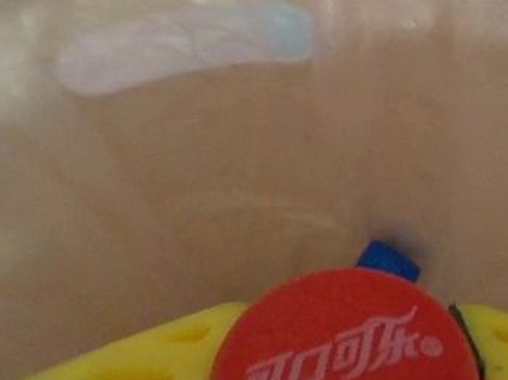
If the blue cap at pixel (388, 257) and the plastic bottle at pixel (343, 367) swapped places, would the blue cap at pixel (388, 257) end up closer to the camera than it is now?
yes
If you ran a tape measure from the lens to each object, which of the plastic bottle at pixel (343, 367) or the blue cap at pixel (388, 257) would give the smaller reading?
the plastic bottle
